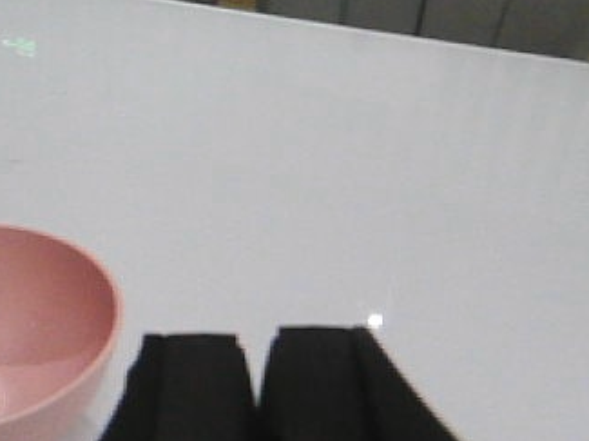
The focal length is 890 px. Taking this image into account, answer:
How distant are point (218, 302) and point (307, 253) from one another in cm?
7.6

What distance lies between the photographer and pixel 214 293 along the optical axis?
49.2 centimetres

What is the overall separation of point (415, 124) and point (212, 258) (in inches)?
10.56

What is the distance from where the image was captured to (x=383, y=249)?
554 mm

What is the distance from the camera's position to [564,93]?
2.705 feet

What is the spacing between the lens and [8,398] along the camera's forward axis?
1.283 feet

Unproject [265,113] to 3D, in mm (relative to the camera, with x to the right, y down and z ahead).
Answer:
(-23, -85, 708)

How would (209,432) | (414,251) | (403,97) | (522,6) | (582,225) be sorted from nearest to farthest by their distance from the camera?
(209,432) < (414,251) < (582,225) < (403,97) < (522,6)

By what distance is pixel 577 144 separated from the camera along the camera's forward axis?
2.394 ft

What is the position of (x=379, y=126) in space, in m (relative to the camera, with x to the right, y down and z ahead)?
(0.068, -0.075, 0.715)

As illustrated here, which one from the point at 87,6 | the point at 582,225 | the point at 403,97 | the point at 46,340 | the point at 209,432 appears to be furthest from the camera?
the point at 87,6

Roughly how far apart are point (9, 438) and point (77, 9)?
0.63 m

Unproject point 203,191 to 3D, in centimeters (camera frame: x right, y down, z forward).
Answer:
(-6.0, -1.9, 58.7)

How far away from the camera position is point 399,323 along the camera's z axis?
491 millimetres

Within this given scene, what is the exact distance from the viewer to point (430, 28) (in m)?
1.33

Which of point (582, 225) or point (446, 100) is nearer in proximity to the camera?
point (582, 225)

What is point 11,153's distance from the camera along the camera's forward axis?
1.956ft

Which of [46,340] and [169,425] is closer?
[169,425]

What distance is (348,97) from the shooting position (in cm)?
76.0

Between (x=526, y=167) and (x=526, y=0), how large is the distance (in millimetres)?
642

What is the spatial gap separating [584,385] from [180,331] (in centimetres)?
20.5

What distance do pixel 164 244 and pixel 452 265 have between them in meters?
0.17

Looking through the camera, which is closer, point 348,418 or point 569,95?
point 348,418
